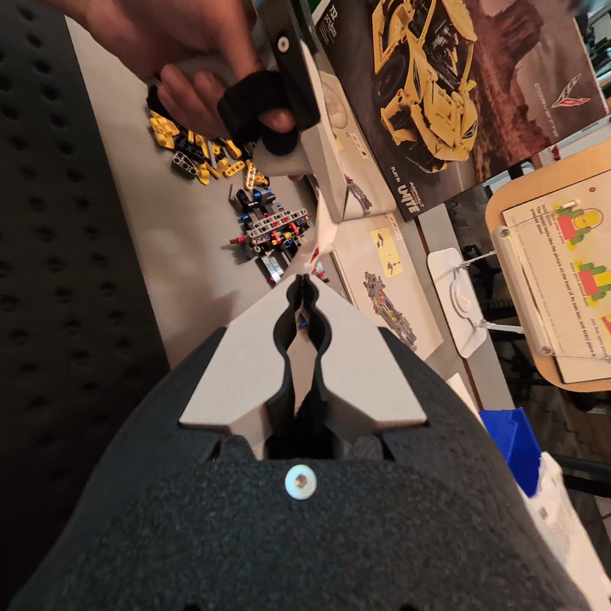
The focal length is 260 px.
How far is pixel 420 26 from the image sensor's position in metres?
0.367

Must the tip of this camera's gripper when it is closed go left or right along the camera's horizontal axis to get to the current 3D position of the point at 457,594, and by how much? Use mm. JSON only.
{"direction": "right", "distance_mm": 23}

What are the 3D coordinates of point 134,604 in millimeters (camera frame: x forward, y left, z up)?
(37, 24, -43)

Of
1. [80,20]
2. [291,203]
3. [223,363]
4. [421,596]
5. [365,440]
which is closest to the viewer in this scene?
[421,596]

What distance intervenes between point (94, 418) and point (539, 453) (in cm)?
54.2

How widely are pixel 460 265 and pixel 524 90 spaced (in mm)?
306

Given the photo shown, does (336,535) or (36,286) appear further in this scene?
(36,286)

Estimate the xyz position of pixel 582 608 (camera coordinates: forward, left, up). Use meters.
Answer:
(0.039, -0.042, -0.046)

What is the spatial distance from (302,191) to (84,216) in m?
0.247

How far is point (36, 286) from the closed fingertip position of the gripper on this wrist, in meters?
0.169

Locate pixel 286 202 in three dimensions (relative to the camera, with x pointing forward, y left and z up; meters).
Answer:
(0.331, 0.024, 0.132)

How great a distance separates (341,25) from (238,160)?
0.352 m

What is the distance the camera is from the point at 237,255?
273 millimetres

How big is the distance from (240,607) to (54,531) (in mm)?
190

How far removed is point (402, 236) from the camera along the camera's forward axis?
47.3 cm

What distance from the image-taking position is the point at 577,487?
1.668 metres

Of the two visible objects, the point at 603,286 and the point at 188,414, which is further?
the point at 603,286

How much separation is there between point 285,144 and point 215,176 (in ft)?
0.458

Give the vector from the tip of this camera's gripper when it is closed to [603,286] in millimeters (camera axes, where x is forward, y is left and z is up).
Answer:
(213, -425, 12)

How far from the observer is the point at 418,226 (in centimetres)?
53.0

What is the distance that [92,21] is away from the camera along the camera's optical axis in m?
0.148

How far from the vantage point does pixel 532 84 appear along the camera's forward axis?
32.5 cm

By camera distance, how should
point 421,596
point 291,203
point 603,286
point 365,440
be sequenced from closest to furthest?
point 421,596 → point 365,440 → point 291,203 → point 603,286

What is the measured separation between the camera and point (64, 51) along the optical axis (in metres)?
0.203

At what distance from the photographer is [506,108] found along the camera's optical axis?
34.9 centimetres

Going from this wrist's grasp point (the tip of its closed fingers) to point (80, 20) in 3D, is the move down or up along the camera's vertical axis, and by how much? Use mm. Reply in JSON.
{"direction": "up", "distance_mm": 153}

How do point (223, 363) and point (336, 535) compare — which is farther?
point (223, 363)
